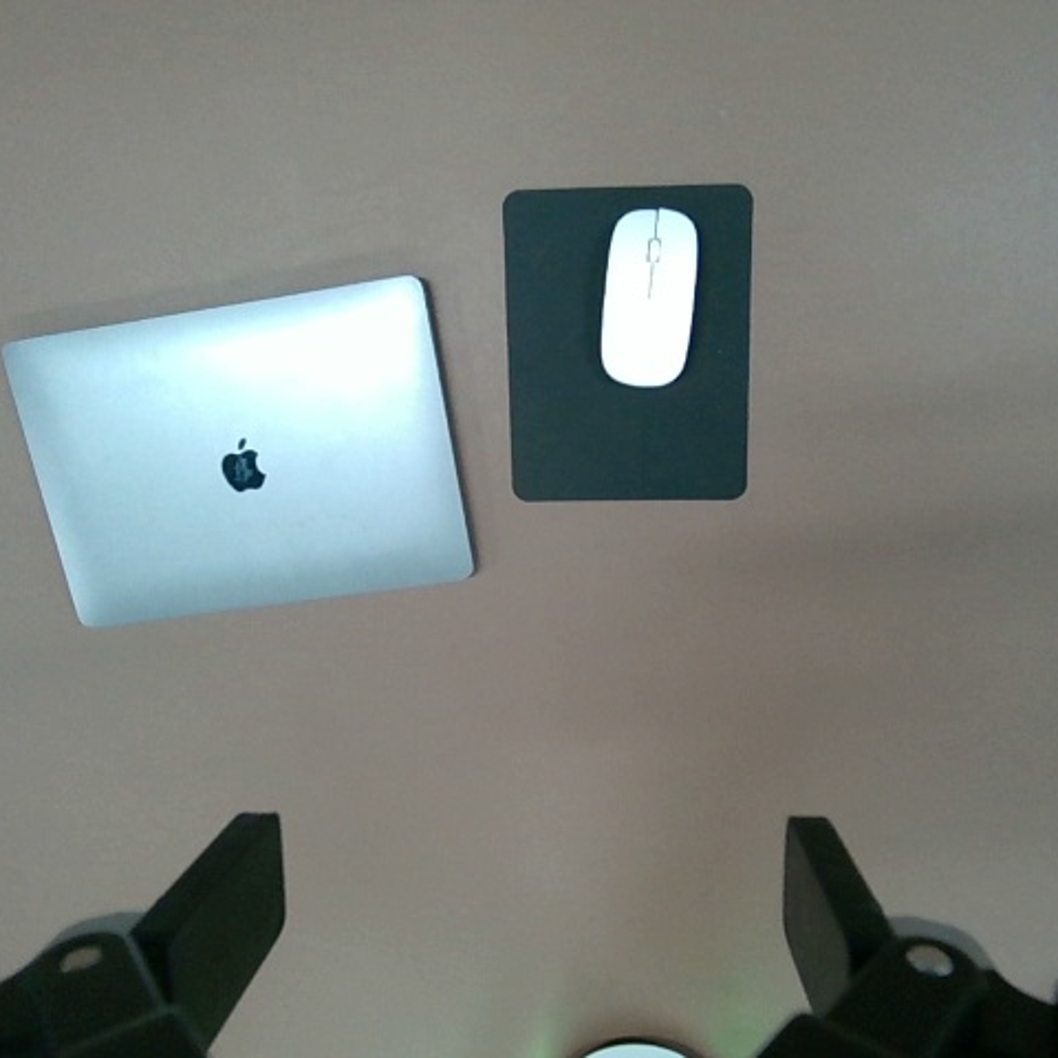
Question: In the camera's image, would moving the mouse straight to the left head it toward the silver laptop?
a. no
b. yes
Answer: b. yes

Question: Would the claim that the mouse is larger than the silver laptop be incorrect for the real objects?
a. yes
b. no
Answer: a. yes

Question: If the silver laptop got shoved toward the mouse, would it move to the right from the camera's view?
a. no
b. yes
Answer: b. yes

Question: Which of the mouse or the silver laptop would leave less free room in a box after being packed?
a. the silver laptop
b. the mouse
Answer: a. the silver laptop

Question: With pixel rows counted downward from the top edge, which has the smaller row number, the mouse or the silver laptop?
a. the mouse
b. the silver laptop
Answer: a. the mouse

